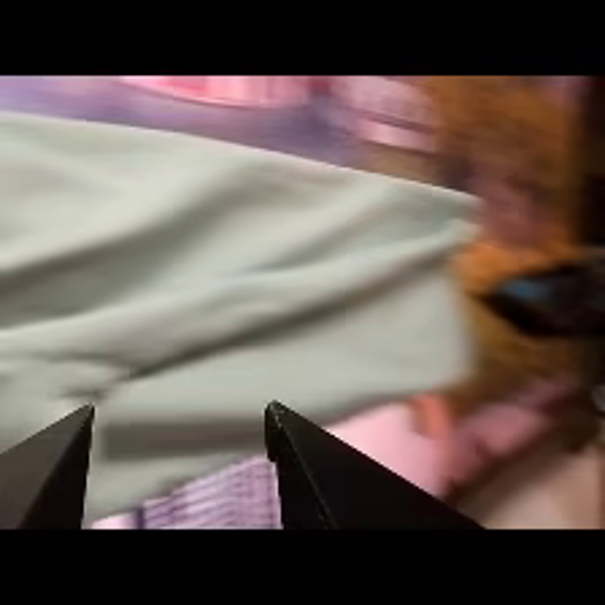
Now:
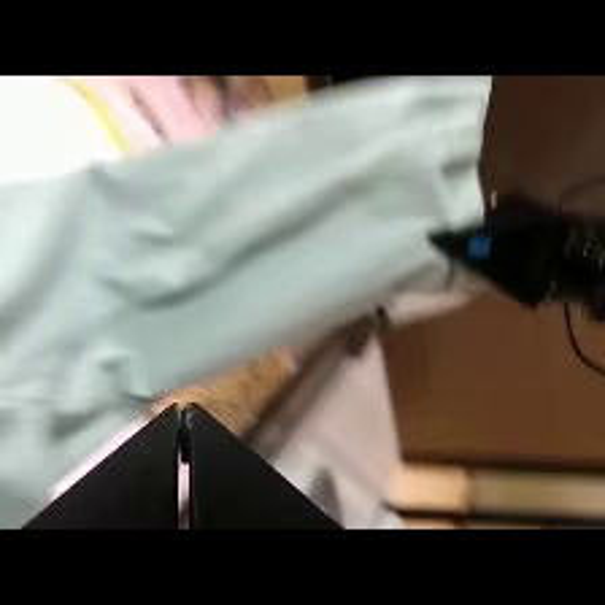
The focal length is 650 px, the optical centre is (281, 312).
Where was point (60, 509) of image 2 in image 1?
on the gripper
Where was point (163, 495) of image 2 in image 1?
on the gripper
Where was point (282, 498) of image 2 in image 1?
on the gripper
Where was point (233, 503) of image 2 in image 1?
on the gripper
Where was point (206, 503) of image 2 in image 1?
on the gripper
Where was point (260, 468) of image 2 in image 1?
on the gripper
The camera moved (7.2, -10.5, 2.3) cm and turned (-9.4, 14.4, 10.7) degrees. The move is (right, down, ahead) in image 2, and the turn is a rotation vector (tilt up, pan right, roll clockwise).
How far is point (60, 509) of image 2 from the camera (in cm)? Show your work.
Match in image 1: it moves with the camera, so can't triangulate
Depth ≈ 10.3 cm
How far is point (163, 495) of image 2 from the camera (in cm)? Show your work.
Match in image 1: it moves with the camera, so can't triangulate
Depth ≈ 12.1 cm
